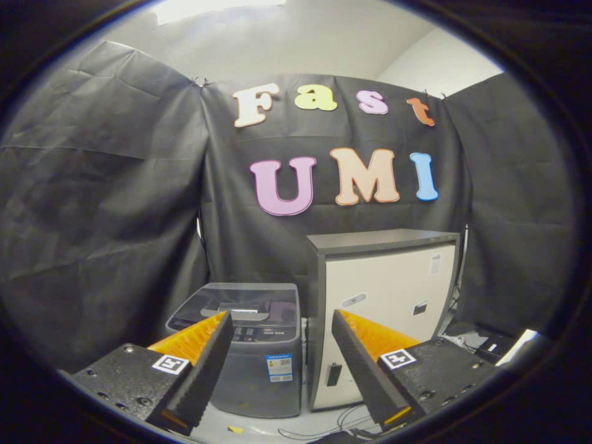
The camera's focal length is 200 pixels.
Checking: how far is the small grey top-loading washing machine seen at (255, 345) from my camera right now (inches)? 14.5 inches
In this image, which is closer: the spot at pixel (441, 147) or the spot at pixel (169, 123)? The spot at pixel (169, 123)
How far is the spot at pixel (433, 245) from me, looking through this camera (inches)? 15.3 inches
Estimate the distance between the camera and the spot at pixel (180, 264). Give it in inches. 27.5 inches
